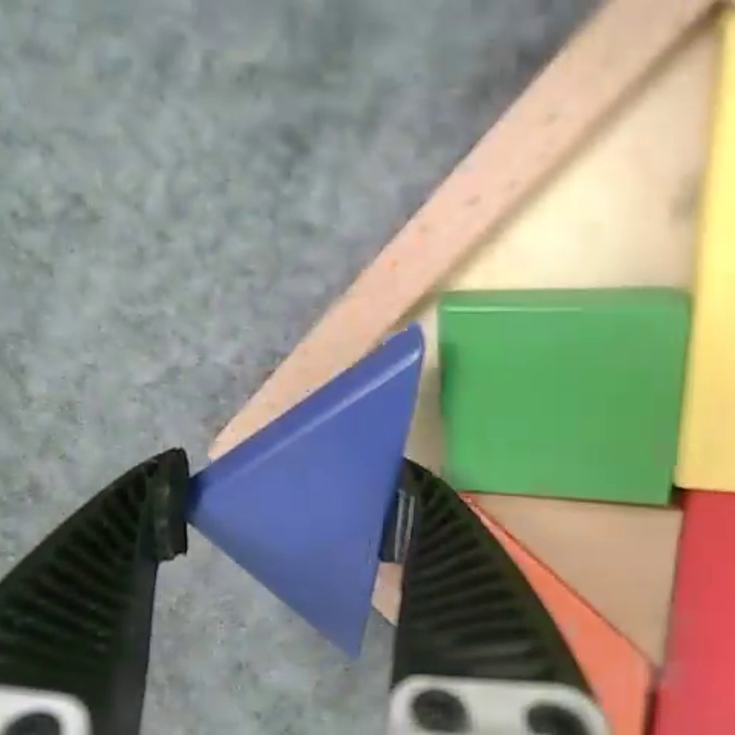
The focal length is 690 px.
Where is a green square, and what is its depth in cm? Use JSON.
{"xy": [561, 382], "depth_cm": 11.2}
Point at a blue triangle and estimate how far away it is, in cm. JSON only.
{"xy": [296, 501], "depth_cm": 11.7}
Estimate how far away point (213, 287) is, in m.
0.140
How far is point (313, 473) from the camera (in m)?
0.114
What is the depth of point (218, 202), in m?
0.133
